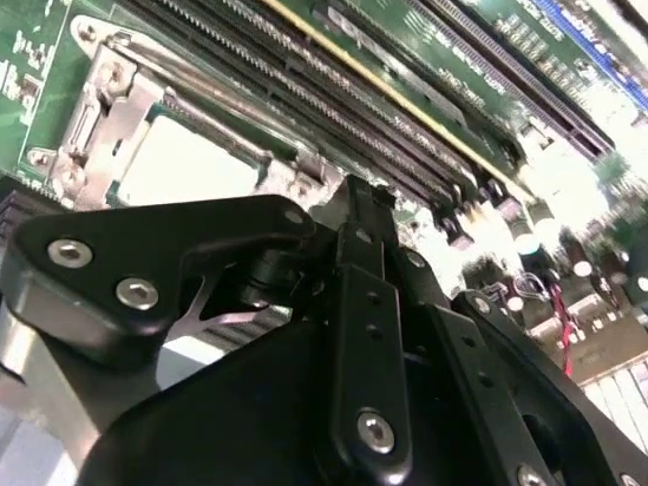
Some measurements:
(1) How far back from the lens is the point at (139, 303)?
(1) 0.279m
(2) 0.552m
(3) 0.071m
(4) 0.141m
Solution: (3)
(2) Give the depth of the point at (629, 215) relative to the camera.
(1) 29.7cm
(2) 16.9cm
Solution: (2)
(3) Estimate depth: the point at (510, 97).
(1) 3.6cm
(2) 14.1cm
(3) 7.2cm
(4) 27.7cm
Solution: (2)
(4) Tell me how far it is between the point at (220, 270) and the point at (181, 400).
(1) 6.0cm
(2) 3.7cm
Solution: (2)
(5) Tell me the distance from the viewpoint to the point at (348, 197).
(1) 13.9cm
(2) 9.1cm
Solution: (1)
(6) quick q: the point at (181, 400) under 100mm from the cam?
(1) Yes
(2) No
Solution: (1)
